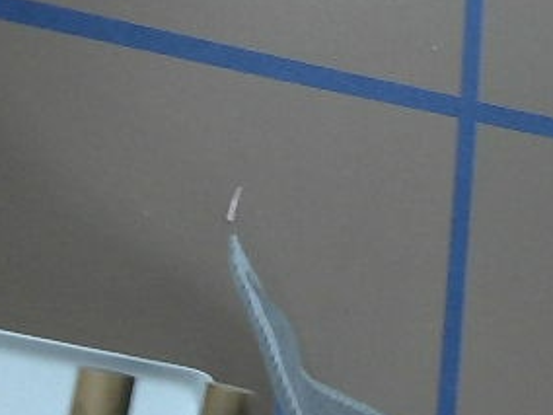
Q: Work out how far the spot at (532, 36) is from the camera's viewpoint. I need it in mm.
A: 436
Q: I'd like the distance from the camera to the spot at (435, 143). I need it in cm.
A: 41.2
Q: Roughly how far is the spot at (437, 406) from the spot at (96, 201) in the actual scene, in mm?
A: 173
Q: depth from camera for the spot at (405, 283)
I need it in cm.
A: 40.1
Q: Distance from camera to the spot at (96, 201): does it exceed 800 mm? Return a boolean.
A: False
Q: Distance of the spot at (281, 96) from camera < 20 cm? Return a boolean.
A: False
